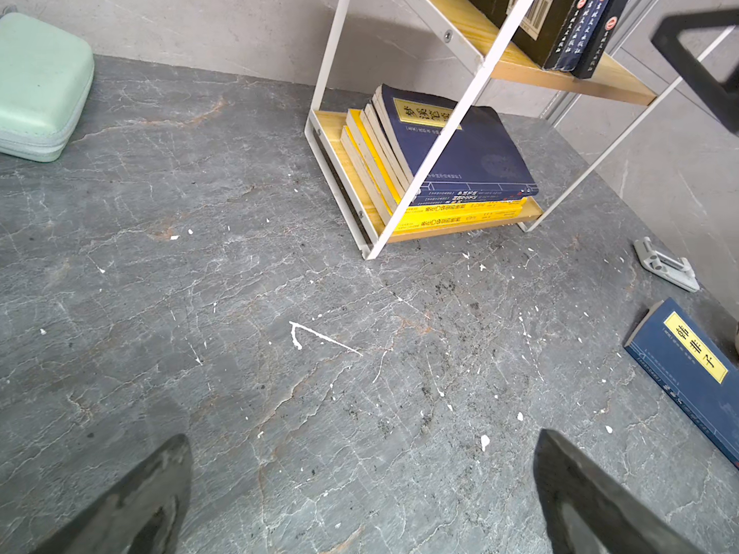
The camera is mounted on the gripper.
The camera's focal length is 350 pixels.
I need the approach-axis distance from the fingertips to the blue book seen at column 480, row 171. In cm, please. 32.5 centimeters
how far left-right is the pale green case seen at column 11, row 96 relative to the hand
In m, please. Left: 0.282 meters
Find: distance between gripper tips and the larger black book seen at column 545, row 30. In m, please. 0.287 meters
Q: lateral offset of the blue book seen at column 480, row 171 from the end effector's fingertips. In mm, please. Right: 134 millimeters
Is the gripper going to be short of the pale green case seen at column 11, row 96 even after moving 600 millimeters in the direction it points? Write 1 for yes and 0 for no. 0
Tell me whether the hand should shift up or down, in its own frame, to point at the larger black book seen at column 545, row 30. Up
